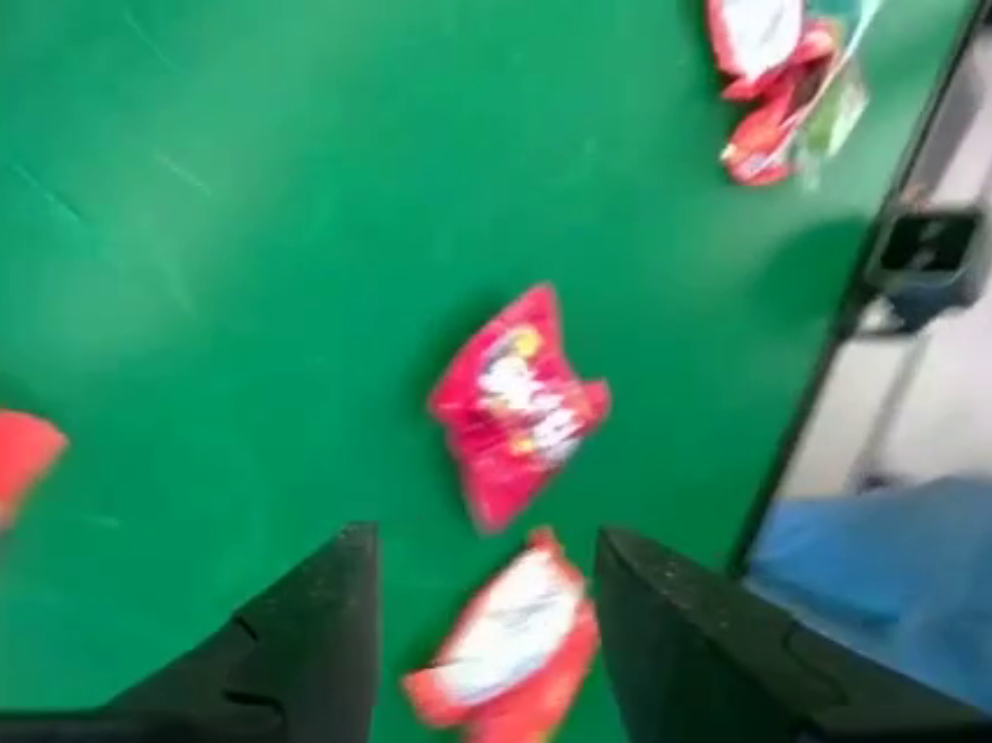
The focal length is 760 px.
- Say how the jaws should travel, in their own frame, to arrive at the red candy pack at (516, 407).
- right: 2.1 cm, down: 2.5 cm and forward: 14.2 cm
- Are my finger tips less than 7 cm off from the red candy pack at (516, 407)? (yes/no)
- no
